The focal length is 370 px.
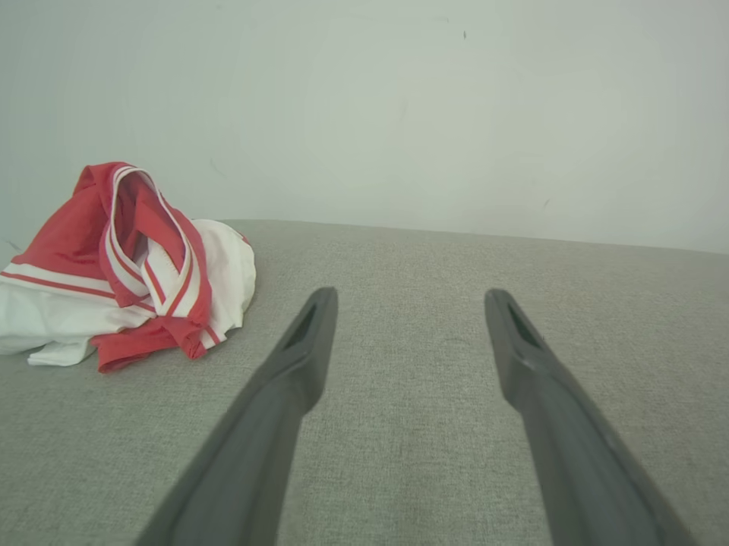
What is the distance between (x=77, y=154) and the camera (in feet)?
2.246

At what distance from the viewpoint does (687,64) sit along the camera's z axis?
20.45 inches

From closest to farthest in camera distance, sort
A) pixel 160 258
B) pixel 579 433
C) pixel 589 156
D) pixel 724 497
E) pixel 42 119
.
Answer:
pixel 579 433 < pixel 724 497 < pixel 160 258 < pixel 589 156 < pixel 42 119

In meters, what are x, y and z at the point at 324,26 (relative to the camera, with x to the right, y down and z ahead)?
(-0.059, -0.368, 0.557)

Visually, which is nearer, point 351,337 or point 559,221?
point 351,337

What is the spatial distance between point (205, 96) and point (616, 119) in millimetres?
671

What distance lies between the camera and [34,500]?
190 mm

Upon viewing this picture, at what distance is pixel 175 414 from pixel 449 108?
56.2cm

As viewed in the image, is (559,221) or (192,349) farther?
(559,221)

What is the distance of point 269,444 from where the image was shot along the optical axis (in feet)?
0.220

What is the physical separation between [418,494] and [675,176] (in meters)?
0.716

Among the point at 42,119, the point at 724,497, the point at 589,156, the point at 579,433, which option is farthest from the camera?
the point at 42,119

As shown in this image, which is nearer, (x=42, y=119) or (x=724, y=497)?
(x=724, y=497)

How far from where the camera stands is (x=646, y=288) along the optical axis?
352 mm

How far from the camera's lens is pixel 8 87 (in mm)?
642

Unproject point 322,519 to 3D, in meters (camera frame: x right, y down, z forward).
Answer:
(-0.022, 0.125, 0.180)

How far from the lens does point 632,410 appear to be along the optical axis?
0.728ft

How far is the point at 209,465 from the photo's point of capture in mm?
60

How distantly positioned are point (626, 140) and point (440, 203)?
0.326m

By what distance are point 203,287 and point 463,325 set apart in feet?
0.648

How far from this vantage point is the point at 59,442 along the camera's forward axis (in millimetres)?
218

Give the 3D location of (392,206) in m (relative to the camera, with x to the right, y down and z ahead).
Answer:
(0.051, -0.121, 0.669)

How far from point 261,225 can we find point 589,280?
0.402 meters
